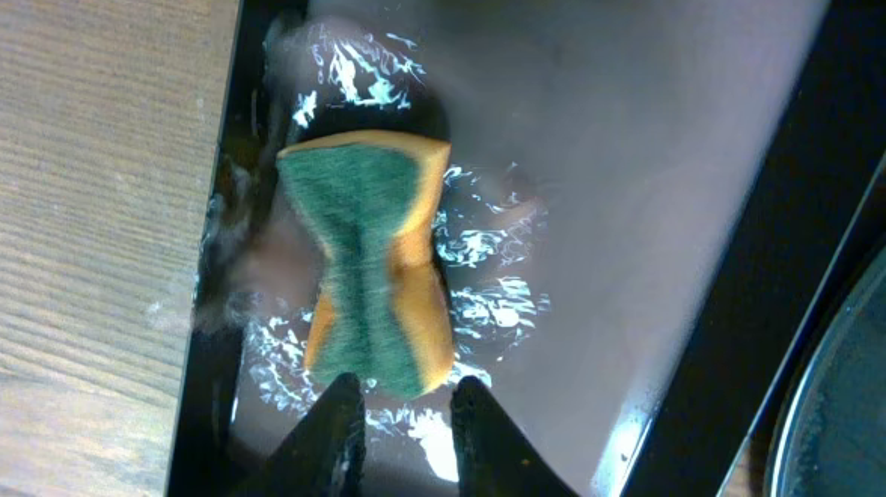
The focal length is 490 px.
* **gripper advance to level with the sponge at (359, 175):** 6.6 cm
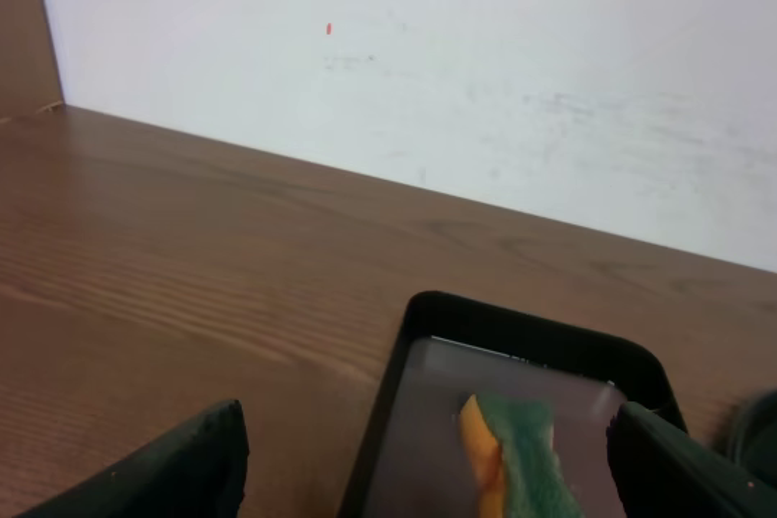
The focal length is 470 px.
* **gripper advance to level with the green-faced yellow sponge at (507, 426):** 13.0 cm
